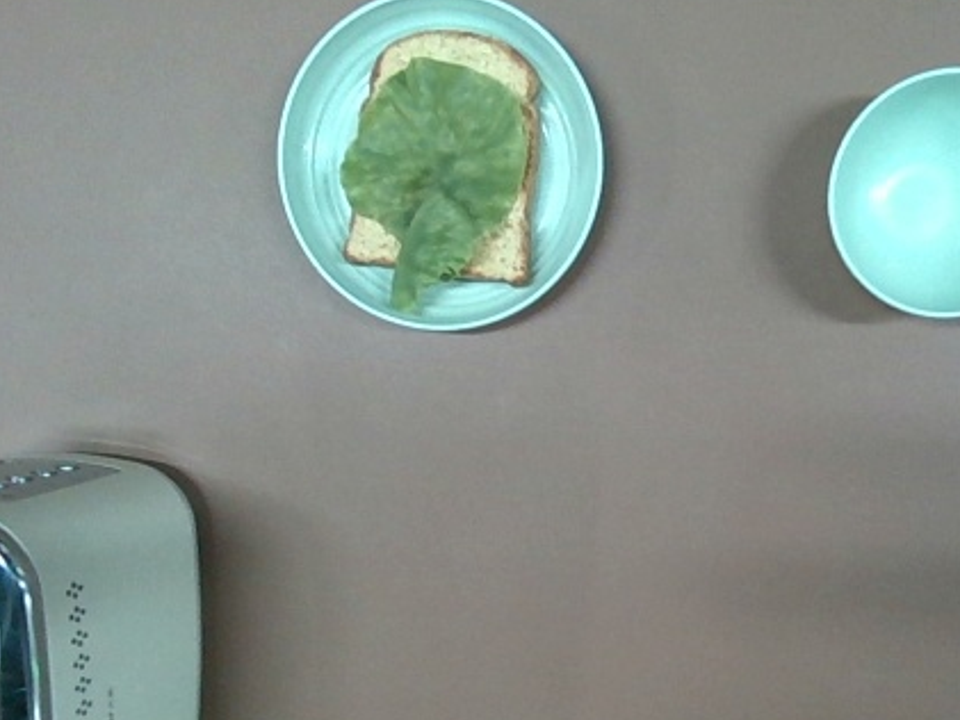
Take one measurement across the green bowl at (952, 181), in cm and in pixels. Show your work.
Real span ≈ 13.5 cm
Edges: (950, 69), (950, 315)
Span in pixels = 315 − 69 = 246 px
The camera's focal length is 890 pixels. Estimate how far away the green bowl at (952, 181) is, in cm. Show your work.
Depth = focal length × real span / span in pixels = 890 × 13.5 / 246 = 48.8 cm
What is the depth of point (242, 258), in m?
0.571
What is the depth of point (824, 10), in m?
0.527
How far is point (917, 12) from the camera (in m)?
0.524
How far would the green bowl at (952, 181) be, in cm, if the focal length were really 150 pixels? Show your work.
Depth = focal length × real span / span in pixels = 150 × 13.5 / 246 = 8.2 cm
